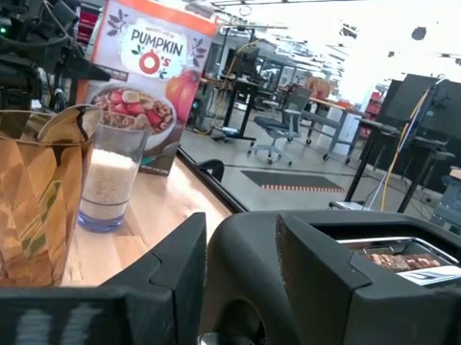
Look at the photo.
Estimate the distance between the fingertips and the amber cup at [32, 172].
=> 19.0 centimetres
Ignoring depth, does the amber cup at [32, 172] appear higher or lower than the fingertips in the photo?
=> higher
